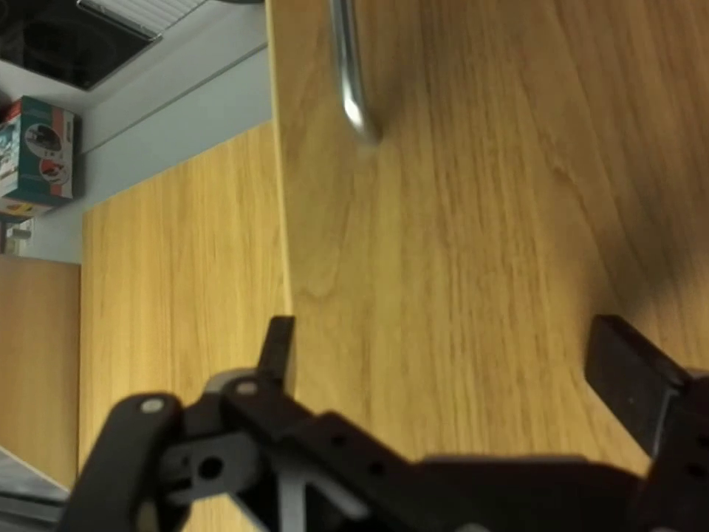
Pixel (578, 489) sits 90 millimetres from the camera.
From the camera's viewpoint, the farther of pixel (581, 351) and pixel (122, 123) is pixel (122, 123).
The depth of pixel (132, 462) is 91 millimetres.
